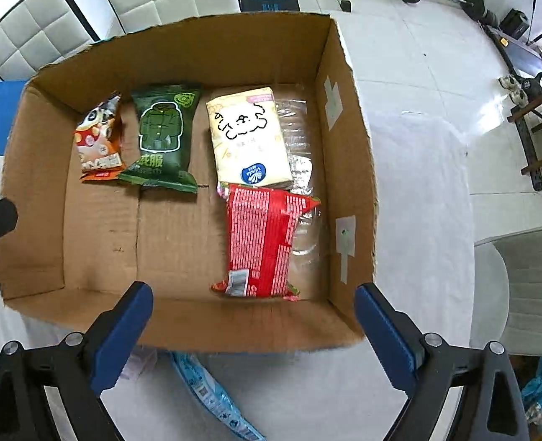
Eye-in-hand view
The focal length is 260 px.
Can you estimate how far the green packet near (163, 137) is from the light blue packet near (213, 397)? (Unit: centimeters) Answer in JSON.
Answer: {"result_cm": 24.6}
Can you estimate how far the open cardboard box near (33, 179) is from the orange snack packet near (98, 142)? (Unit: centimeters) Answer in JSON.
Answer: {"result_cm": 9.1}
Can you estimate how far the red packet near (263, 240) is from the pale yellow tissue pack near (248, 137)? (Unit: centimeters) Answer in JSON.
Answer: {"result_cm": 7.8}
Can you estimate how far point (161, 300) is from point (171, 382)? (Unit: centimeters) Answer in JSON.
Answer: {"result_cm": 9.4}
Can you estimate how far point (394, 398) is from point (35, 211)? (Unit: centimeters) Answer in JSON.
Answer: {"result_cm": 43.6}
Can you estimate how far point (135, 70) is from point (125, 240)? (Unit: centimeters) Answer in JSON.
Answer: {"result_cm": 17.0}
